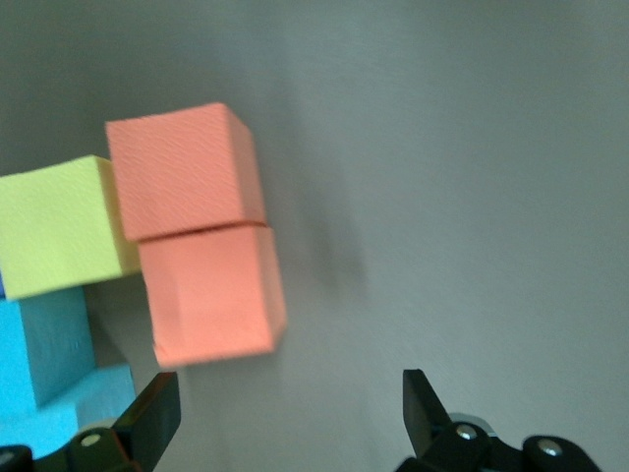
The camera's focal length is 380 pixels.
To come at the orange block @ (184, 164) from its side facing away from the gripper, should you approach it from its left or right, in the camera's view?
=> left
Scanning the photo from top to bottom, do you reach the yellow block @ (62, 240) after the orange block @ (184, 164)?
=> yes
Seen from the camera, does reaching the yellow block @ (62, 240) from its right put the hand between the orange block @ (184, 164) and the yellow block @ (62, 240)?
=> yes
